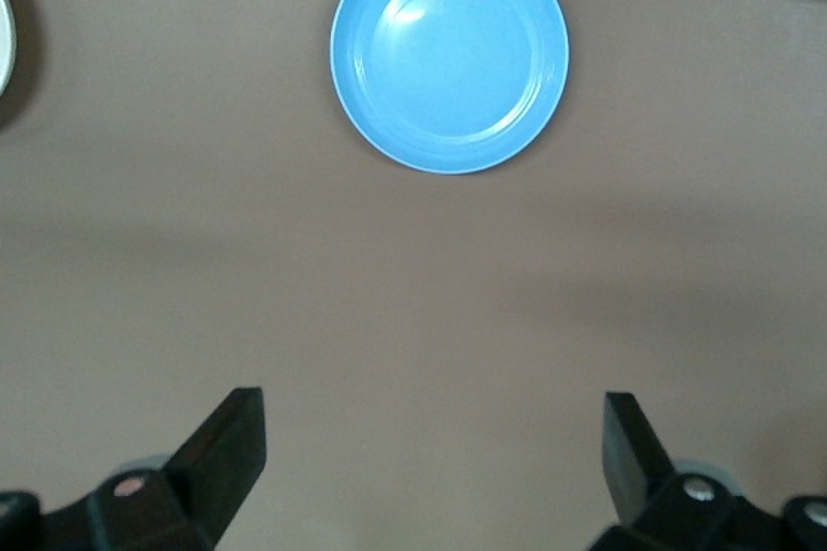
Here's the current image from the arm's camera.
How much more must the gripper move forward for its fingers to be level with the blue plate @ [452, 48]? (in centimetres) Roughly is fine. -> Roughly 35 cm
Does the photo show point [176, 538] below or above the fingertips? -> Below
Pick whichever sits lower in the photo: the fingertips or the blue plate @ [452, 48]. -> The fingertips
